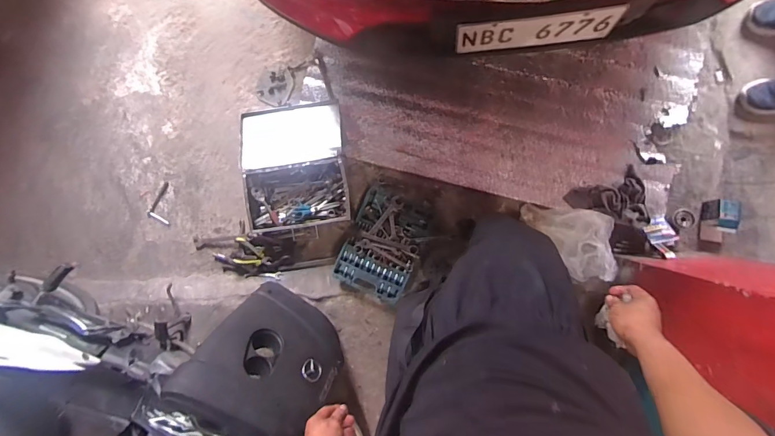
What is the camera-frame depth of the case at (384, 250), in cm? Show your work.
Edge pixels: (395, 188), (352, 288)
Actual size across the line of sight ≈ 42.1 cm
Size in pixels = √((395 − 352)² + (288 − 188)²) = 109 px
Focal length ≈ 380 px
Distance from the camera = focal length × actual size ÷ size in pixels = 380 × 42.1 ÷ 109 = 146.8 cm
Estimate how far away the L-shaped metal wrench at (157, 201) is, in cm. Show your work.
Edge pixels: (166, 180), (167, 226)
Actual size across the line of sight ≈ 19.3 cm
Size in pixels = √((167 − 166)² + (226 − 180)²) = 46 px
Distance from the camera = focal length × actual size ÷ size in pixels = 380 × 19.3 ÷ 46 = 159.4 cm
